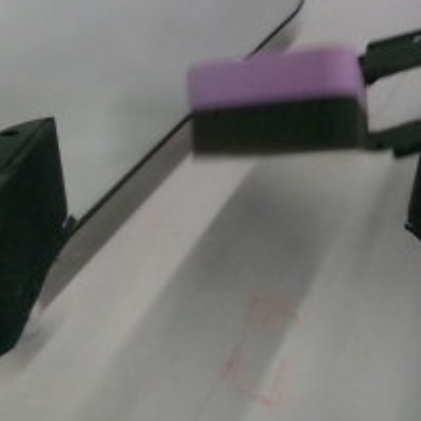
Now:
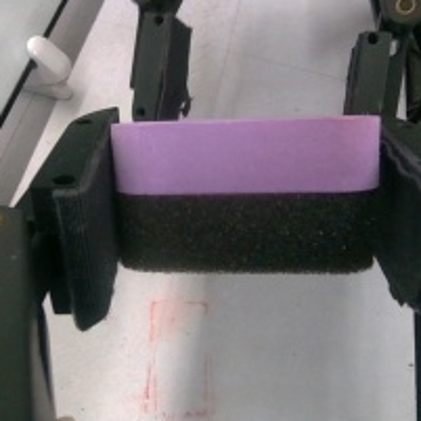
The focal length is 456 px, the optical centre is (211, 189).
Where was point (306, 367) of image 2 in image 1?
[361, 406]
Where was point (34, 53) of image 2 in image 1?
hidden
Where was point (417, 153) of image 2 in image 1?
on the gripper
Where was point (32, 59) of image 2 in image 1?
hidden
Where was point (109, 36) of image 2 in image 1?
hidden
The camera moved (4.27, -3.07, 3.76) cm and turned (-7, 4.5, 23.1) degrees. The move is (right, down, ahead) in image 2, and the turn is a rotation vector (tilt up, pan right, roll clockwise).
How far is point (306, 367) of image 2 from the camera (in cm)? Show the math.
In image 1: (361, 406)
Lens distortion: small
With the camera's turn undone = (361, 406) rotated by (7, -4.5, -23.1) degrees = (375, 275)
Disparity in y = 275 - 367 = -92 px
Pixels from centre = 275 - 189 = 86 px
Depth = (focal length × move down - pixels from centre × move ahead) / disparity = (456 × (-3.07) - 86 × 3.76) / (-92) = (-1399.92 - 323.36) / (-92) = -1723.28 / (-92) = 18.7 cm
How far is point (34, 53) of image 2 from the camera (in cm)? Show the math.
In image 1: hidden, so can't triangulate
Estimated depth ≈ 20.7 cm
